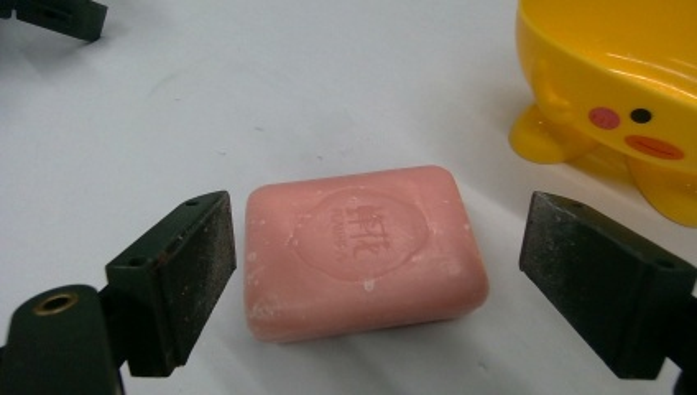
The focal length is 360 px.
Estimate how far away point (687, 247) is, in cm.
14.1
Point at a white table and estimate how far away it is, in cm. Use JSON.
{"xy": [206, 107], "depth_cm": 19.1}
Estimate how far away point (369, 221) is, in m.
0.12
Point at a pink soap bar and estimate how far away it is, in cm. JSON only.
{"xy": [362, 250], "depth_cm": 11.4}
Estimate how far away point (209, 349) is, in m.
0.13
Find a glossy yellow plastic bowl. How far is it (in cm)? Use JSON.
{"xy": [609, 74], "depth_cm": 11.2}
